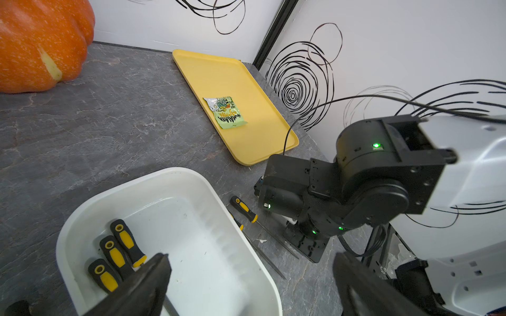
does the box at column 195, row 253 fall within 44 cm of gripper tips
(yes/no)
yes
